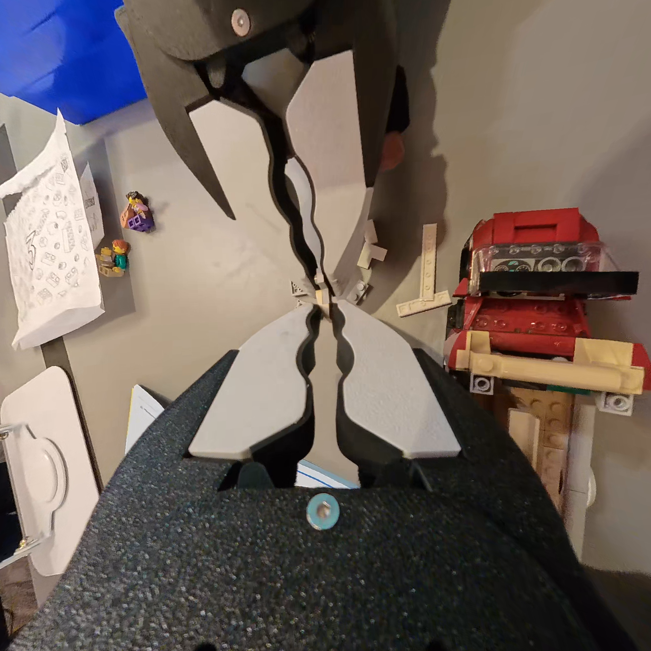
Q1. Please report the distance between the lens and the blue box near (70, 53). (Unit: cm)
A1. Somewhere near 21.2 centimetres.

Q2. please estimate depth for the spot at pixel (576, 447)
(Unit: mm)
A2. 127 millimetres or so.

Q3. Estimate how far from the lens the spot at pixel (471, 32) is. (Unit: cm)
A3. I'd say 16.3 centimetres.

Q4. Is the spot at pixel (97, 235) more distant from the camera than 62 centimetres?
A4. no

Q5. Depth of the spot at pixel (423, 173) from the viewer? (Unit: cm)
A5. I'd estimate 17.5 centimetres.

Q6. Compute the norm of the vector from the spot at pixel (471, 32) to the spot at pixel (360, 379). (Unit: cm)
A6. Just about 22.1 centimetres.

